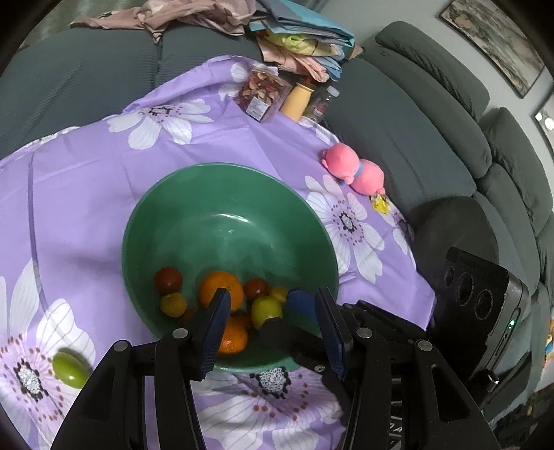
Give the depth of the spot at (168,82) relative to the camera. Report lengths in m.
0.323 m

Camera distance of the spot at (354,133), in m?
0.575 m

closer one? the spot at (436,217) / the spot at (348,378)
The spot at (348,378)

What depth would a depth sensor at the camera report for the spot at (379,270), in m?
0.391 m

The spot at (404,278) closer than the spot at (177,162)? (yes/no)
No

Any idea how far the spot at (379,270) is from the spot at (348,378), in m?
0.374 m

